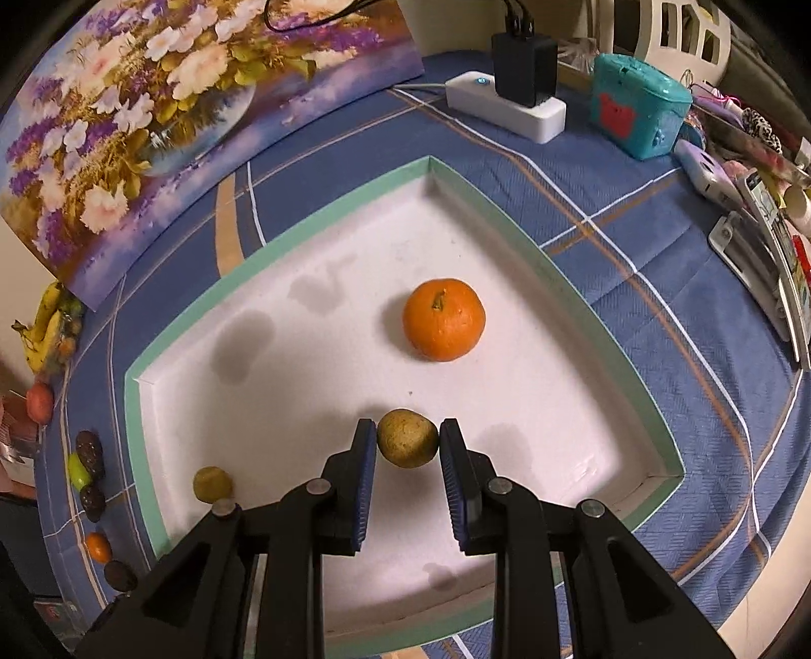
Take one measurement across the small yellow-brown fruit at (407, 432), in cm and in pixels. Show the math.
True span ≈ 2.5 cm
Edges: (407, 409), (407, 469)
Span in the image = 469 - 409 = 60 px
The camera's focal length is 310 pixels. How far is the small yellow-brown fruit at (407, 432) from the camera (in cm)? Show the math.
Distance = focal length × true span / span in the image = 310 × 2.5 / 60 = 12.9 cm
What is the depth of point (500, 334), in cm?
15.8
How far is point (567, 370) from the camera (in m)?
0.143
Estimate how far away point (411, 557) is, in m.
0.129
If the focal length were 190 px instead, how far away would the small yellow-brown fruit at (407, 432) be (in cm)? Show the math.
Distance = focal length × true span / span in the image = 190 × 2.5 / 60 = 7.9 cm
